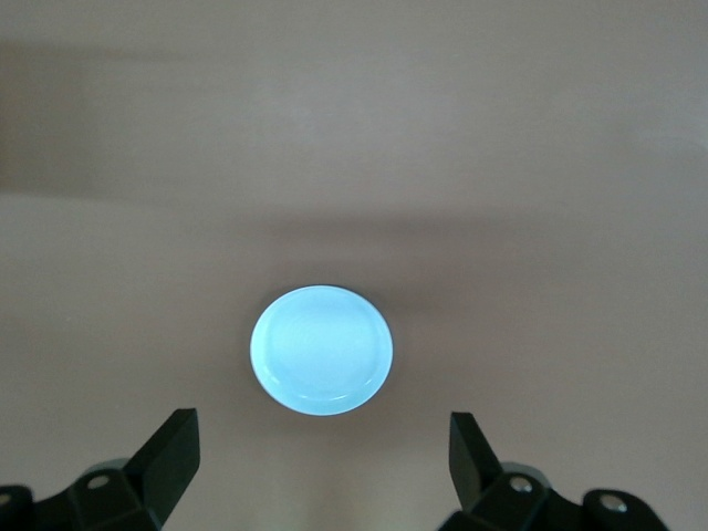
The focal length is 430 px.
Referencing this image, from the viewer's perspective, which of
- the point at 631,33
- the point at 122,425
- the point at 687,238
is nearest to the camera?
the point at 631,33

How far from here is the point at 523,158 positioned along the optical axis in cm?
52.1

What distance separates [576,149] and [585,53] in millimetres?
109

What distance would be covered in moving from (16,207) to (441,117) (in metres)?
0.536

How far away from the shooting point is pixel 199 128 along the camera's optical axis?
20.03 inches

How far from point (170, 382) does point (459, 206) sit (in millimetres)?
453

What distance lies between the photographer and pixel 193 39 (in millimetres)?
486

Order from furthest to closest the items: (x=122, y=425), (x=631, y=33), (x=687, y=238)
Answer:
(x=122, y=425), (x=687, y=238), (x=631, y=33)

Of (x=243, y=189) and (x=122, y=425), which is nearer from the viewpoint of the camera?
(x=243, y=189)

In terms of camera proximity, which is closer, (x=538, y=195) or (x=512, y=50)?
(x=512, y=50)

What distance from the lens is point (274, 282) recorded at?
1.820ft

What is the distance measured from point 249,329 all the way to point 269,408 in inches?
4.75

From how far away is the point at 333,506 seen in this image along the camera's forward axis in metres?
0.636

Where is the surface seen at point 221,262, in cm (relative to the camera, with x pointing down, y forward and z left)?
(-0.6, 54.7, 17.3)

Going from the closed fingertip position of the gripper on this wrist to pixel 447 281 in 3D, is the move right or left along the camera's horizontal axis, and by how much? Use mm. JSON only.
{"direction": "right", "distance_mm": 129}

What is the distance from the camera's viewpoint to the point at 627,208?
1.759ft

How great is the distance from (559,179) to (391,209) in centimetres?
21.1

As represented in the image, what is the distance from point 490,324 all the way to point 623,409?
0.784ft

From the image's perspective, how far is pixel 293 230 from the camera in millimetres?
539

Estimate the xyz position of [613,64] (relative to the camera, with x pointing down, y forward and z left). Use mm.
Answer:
(-237, 497, -301)

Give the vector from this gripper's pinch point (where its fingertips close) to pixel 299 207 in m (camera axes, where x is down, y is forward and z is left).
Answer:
(-0.134, 0.368, 0.061)

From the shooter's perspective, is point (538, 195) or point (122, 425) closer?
point (538, 195)

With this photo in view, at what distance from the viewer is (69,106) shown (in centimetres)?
50.1

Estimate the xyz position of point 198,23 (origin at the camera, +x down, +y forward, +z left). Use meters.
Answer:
(-0.277, 0.482, 0.180)

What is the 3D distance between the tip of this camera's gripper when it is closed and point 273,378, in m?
0.436

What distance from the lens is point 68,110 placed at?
502 mm

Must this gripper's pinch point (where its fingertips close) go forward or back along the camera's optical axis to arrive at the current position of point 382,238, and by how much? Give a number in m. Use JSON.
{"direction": "forward", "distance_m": 0.379}
